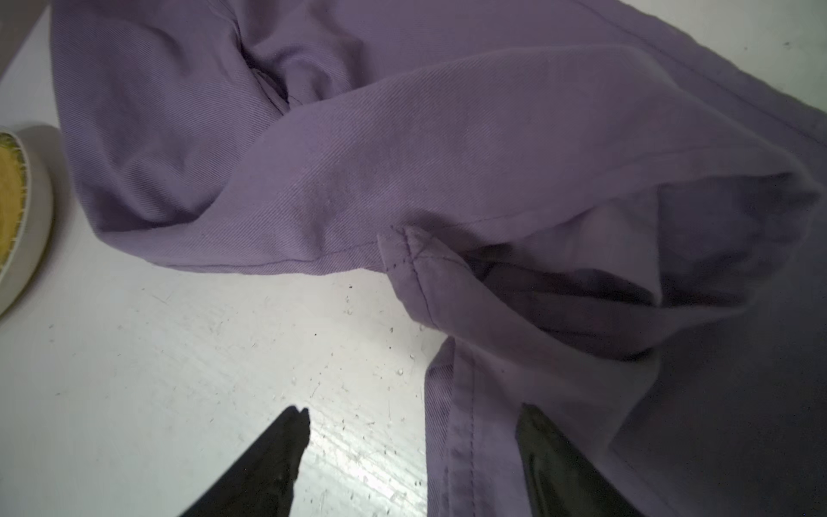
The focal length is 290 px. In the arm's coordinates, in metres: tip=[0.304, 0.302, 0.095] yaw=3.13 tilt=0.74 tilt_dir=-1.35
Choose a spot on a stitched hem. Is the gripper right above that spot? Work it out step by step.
Stitched hem: at (452, 402)
Where the gripper would land: (438, 386)
Offset right in the picture ≈ 0.008 m
Offset up in the picture ≈ -0.007 m
Picture right, in the arm's axes = (cos(yaw), sin(yaw)) = (cos(3.13), sin(3.13)) = (-1.000, 0.012)
Picture up, in the arm's axes = (-sin(yaw), cos(yaw)) = (-0.012, -1.000)
Move = offset right × picture right + offset up × picture up = 0.008 × (-1.000, 0.012) + (-0.007) × (-0.012, -1.000) = (-0.008, 0.007) m
Goal = tip + move = (0.304, 0.302) + (-0.008, 0.007) = (0.296, 0.309) m
Distance to move = √((-0.008)² + 0.007²) = 0.011 m
Lined up (within 0.02 m)? 0.011 < 0.02, so yes
